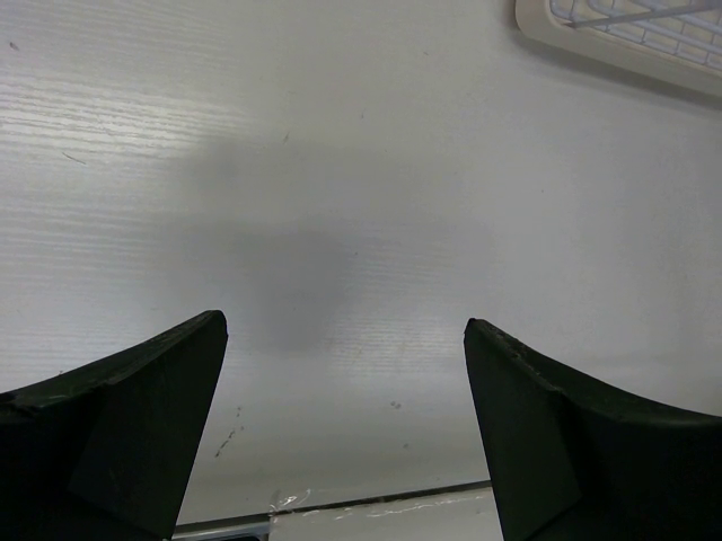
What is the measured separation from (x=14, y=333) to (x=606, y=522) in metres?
0.29

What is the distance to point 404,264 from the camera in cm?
31.5

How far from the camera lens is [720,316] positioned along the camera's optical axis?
1.466 feet

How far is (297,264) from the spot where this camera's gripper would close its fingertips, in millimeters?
146

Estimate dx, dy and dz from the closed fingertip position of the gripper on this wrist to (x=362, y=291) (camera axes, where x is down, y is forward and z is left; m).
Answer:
(-0.005, 0.160, -0.007)

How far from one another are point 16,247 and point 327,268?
17.5cm

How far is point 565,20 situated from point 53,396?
30.3cm

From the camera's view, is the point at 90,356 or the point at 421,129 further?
the point at 421,129

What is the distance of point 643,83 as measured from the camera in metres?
0.34

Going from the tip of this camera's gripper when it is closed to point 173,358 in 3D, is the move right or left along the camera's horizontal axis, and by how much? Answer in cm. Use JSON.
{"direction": "left", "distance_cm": 4.1}

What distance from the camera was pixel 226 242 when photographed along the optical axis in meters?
0.27

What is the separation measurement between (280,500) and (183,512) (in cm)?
6.8

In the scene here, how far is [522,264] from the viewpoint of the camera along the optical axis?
348 mm

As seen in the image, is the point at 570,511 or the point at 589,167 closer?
the point at 570,511

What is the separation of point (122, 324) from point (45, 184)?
0.09 metres

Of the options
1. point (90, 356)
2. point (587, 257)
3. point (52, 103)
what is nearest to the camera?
point (52, 103)

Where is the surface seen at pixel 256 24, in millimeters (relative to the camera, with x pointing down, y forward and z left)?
(-141, 248, 59)

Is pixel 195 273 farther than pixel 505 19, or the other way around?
pixel 505 19

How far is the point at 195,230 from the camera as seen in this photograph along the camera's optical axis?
0.26 metres

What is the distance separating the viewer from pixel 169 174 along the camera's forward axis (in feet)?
0.83

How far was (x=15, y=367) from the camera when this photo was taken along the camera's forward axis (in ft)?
0.82

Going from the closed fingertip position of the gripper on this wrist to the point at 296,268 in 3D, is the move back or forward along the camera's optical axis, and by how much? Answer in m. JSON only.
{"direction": "forward", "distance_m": 0.140}

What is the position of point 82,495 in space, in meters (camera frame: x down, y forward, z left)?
(0.038, 0.075, 0.047)

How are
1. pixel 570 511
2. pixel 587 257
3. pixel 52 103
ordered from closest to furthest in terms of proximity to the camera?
pixel 570 511, pixel 52 103, pixel 587 257

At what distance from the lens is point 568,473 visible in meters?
0.07

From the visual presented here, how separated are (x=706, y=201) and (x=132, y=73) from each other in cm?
46.9

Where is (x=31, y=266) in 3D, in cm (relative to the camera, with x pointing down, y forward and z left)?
(-0.4, 24.0, 18.1)
